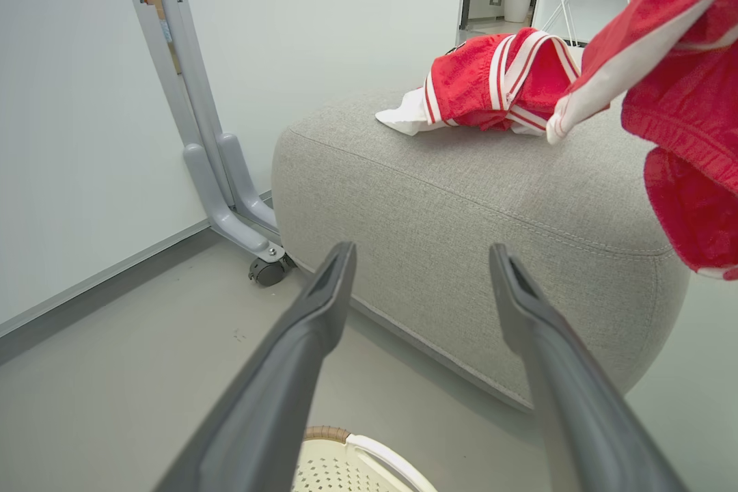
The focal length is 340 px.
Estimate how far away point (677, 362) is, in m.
0.553
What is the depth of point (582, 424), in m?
0.056
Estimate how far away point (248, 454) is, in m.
0.052
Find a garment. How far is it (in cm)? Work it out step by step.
Location: (495, 84)
Opposite edges: (477, 37), (477, 125)
Apparent size = 125 − 37 = 88 px
Real size ≈ 9.0 cm
Depth = focal length × real size / apparent size = 340 × 9.0 / 88 = 34.8 cm
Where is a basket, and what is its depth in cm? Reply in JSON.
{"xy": [344, 462], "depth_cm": 34.0}
